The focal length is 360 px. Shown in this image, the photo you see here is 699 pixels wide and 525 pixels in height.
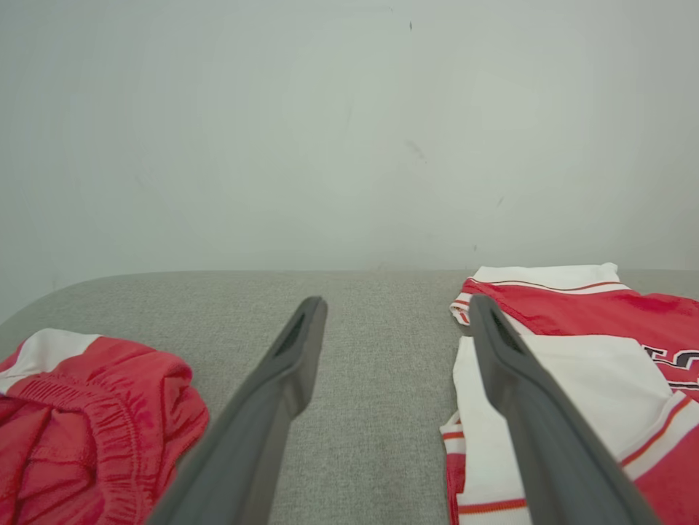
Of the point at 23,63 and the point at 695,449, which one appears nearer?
the point at 695,449

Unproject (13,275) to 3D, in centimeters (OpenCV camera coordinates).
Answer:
(-58.4, 2.3, 66.4)

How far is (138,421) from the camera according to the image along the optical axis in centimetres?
18.7

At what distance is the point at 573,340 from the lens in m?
0.230

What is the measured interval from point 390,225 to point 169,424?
1.569 ft

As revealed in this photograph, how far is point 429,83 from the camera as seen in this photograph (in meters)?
0.508

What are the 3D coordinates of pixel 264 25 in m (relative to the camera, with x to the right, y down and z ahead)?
(-0.113, -0.314, 0.477)

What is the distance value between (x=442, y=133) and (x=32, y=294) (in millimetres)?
767

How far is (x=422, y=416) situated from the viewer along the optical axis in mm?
210

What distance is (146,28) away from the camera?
480mm

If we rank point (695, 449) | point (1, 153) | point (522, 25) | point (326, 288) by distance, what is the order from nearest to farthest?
point (695, 449)
point (326, 288)
point (522, 25)
point (1, 153)

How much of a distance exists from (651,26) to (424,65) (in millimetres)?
347

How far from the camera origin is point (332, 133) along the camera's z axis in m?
0.543

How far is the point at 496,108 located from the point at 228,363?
50.6cm

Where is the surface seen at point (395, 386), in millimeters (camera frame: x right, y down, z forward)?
(29, 79, 232)

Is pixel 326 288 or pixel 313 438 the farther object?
pixel 326 288

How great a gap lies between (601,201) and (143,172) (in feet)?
2.502

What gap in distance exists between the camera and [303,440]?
0.202m

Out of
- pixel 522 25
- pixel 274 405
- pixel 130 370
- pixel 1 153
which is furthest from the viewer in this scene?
pixel 1 153

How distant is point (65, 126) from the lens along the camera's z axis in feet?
1.769

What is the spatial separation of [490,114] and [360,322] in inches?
16.37

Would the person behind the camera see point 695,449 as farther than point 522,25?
No

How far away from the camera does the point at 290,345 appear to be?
0.292 ft
